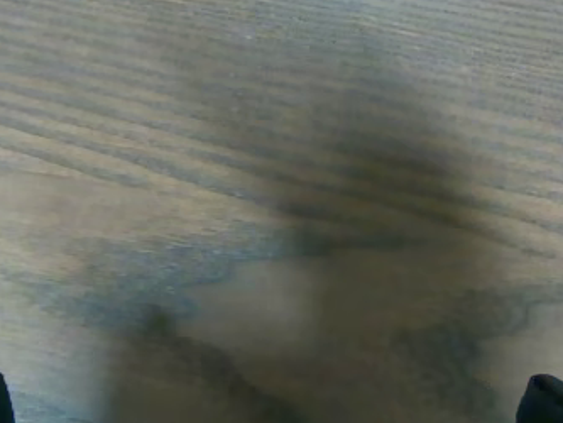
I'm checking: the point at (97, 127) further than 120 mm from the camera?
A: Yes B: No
A
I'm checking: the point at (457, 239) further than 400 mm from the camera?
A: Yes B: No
B
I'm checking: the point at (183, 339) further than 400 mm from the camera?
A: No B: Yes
A
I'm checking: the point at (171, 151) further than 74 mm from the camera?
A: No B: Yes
B
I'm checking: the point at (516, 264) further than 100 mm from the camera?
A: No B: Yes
B
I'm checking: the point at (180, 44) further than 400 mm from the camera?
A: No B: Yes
A
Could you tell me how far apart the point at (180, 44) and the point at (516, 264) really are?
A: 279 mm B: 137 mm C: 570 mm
B
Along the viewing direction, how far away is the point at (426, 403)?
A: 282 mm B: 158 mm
B
